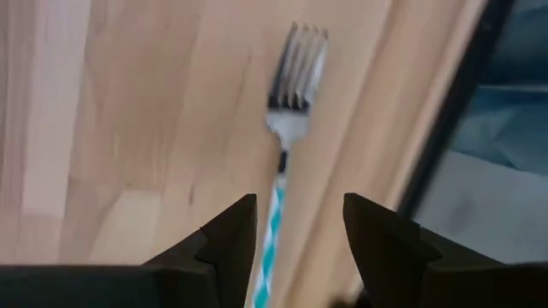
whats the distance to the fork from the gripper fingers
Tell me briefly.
Approximately 64 millimeters.
